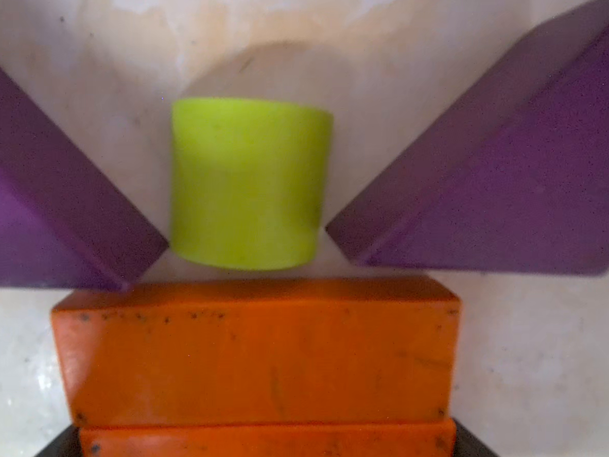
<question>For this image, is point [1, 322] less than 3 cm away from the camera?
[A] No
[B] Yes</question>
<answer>A</answer>
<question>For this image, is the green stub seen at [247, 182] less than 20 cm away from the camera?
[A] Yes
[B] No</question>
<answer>A</answer>
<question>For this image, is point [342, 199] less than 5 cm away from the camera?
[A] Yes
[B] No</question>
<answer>B</answer>
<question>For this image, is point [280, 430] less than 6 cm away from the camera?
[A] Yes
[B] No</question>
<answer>B</answer>
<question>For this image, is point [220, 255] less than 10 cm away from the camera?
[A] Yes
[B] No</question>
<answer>A</answer>
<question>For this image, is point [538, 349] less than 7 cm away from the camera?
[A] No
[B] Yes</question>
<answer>A</answer>
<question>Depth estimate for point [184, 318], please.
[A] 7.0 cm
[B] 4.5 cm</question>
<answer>A</answer>
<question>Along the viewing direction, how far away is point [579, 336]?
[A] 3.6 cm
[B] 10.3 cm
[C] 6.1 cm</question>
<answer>B</answer>
